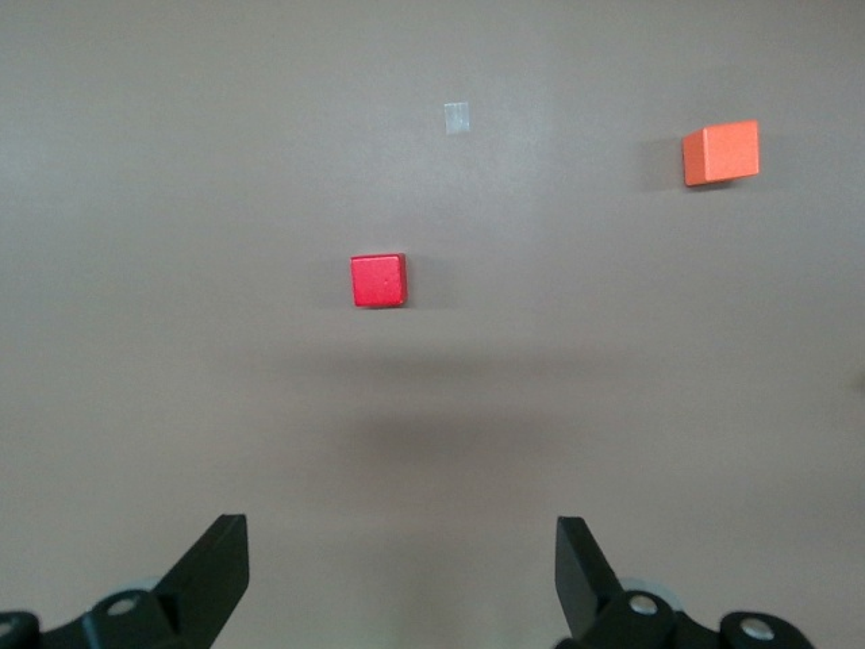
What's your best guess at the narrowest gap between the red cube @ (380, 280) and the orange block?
approx. 0.290 meters
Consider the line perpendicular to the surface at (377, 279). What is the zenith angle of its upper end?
approx. 1°
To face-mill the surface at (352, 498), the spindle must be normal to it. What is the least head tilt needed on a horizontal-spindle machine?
approx. 90°
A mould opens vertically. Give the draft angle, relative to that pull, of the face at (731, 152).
approx. 85°
